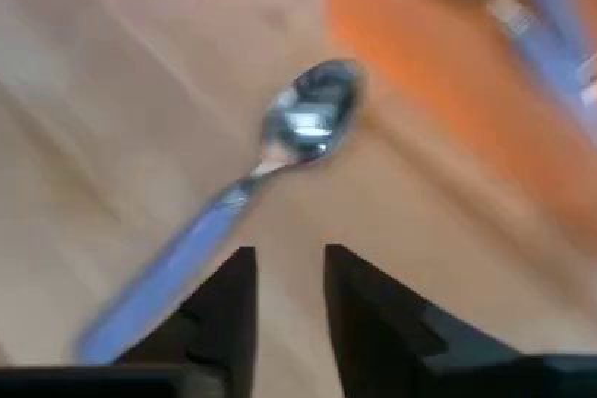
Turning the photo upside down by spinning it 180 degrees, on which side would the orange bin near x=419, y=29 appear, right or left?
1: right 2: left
2
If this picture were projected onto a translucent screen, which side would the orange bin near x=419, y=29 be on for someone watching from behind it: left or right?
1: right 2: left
2
